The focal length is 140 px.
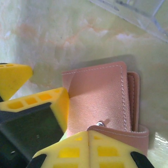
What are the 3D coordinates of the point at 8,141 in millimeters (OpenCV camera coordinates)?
(-51, 39, 92)

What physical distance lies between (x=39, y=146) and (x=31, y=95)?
41 mm

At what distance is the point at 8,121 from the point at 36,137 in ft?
0.086

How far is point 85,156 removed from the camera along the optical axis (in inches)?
2.40

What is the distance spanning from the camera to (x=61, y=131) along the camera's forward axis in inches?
4.62

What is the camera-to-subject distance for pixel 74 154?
0.232 ft

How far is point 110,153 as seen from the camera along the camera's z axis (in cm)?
7.0

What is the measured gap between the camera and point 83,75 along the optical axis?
123 millimetres

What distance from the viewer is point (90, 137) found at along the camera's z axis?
0.264 feet

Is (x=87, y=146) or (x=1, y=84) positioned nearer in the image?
(x=87, y=146)

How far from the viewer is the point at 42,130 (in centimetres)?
10.3

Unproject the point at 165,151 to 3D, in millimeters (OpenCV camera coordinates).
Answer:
(58, 48, 96)

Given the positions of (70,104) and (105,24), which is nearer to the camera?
(105,24)

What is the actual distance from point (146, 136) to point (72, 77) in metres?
0.078

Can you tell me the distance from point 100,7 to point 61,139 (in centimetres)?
14.4

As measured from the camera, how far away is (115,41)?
11.2 cm

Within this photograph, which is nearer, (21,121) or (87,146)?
(87,146)
